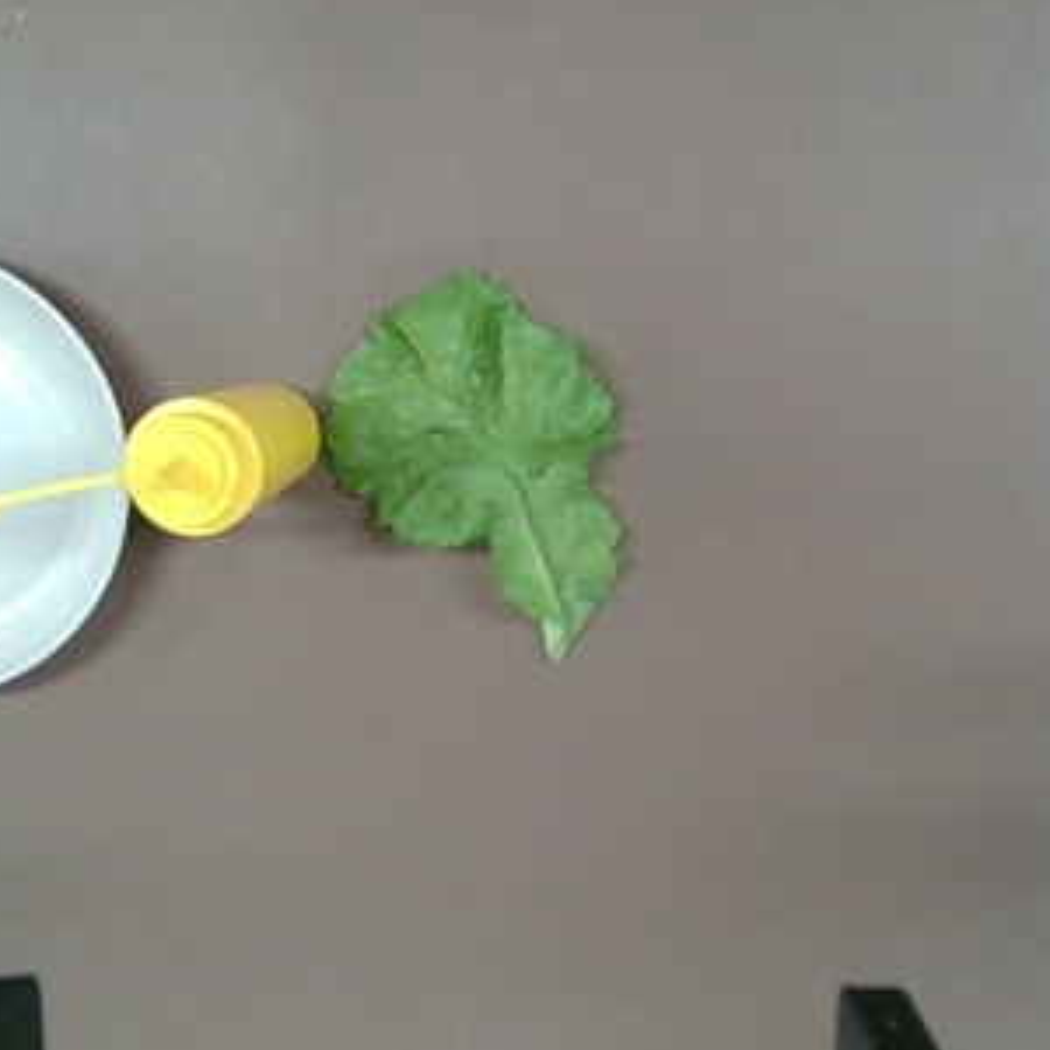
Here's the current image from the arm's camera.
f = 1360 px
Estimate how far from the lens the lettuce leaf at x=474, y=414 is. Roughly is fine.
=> The depth is 23in.
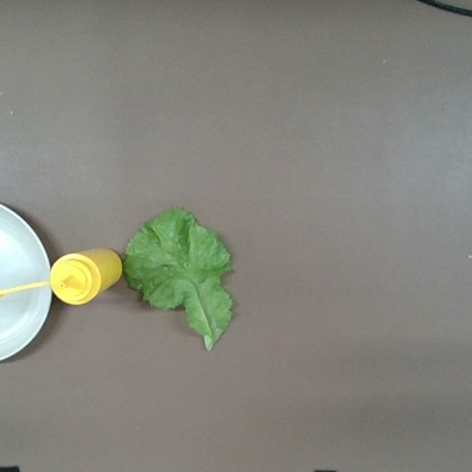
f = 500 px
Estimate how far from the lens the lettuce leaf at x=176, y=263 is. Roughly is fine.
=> The depth is 23in.
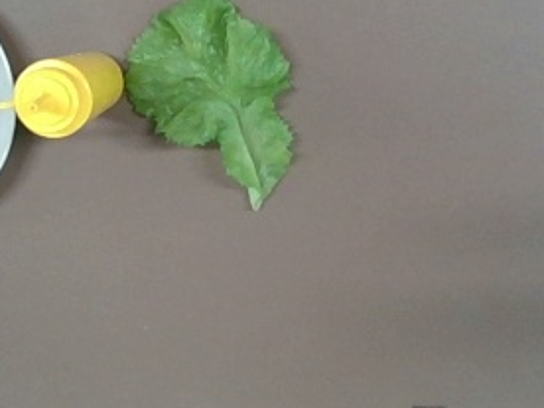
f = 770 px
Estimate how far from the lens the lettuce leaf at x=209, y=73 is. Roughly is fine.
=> The depth is 23in.
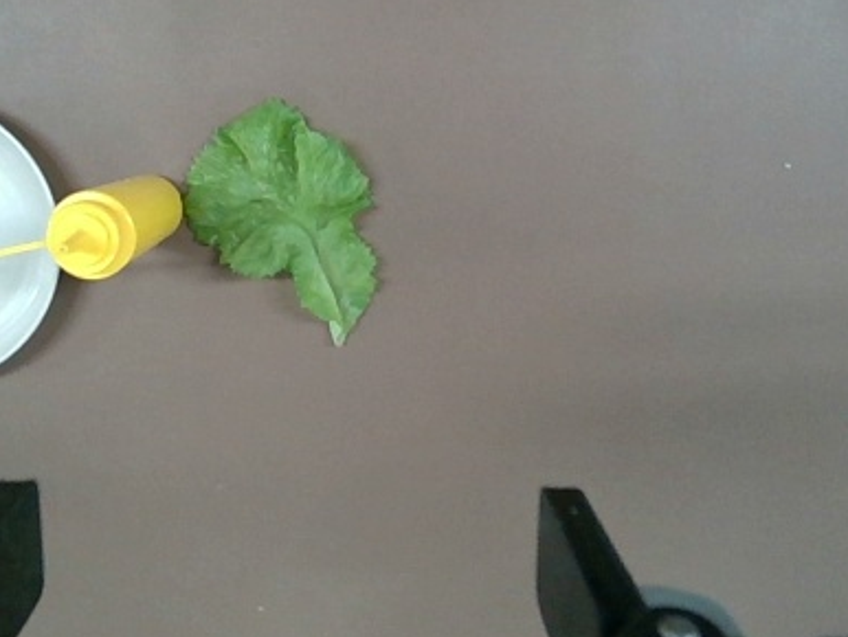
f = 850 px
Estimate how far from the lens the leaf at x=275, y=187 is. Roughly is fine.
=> The depth is 23in.
